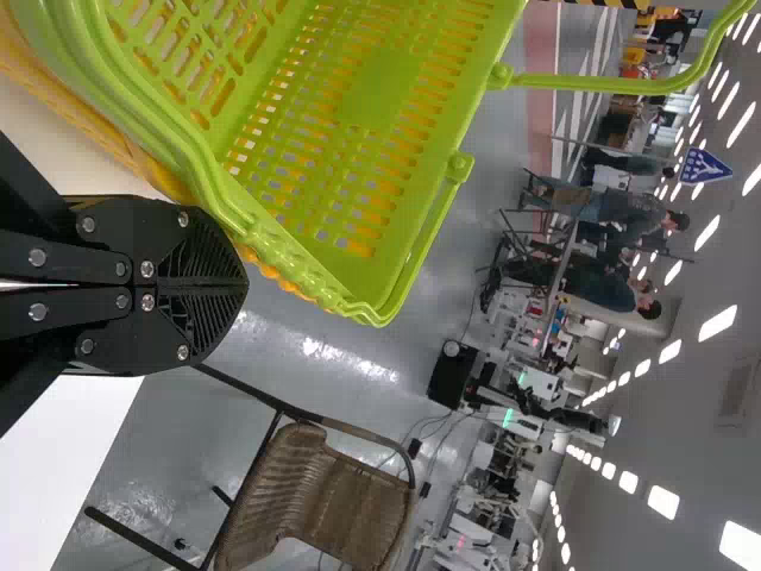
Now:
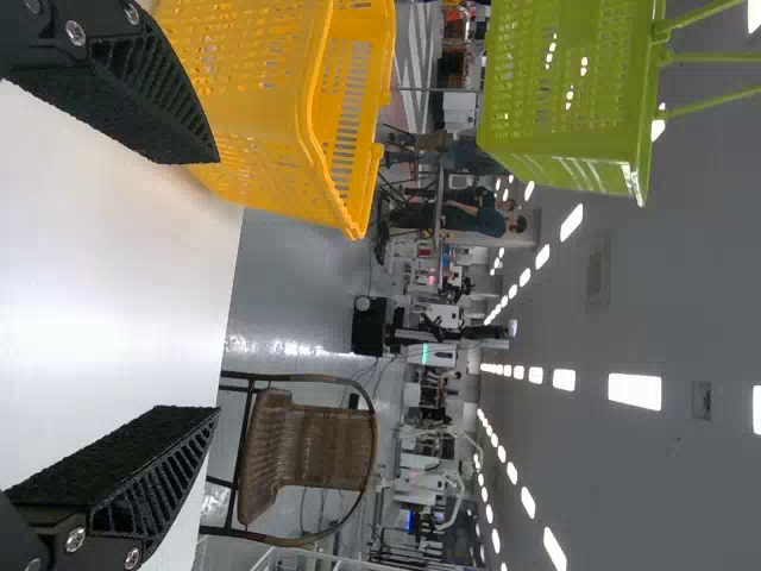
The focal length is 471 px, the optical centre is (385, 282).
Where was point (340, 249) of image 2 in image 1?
[442, 286]
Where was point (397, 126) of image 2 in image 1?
[539, 174]
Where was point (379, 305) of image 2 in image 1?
[469, 355]
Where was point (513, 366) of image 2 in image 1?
[603, 462]
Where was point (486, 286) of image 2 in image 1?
[596, 363]
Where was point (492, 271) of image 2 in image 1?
[606, 350]
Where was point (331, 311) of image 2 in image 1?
[414, 347]
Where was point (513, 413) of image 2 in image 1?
[589, 515]
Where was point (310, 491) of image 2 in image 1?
hidden
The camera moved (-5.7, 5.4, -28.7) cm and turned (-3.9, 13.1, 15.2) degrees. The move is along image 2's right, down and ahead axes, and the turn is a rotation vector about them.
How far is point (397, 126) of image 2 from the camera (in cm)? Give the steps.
Same point in image 1: (539, 174)
Lens distortion: small
Corrected for the turn = (539, 174) rotated by (3.9, -13.1, -15.2) degrees = (393, 123)
Shift in x = 393 - 397 = -4 px, too small to triangulate
Depth ≈ 626.9 cm
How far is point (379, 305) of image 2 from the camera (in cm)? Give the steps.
Same point in image 1: (469, 355)
Lens distortion: small
Corrected for the turn = (469, 355) rotated by (3.9, -13.1, -15.2) degrees = (373, 312)
Shift in y = 312 - 305 = 7 px, too small to triangulate
Depth ≈ 462.9 cm
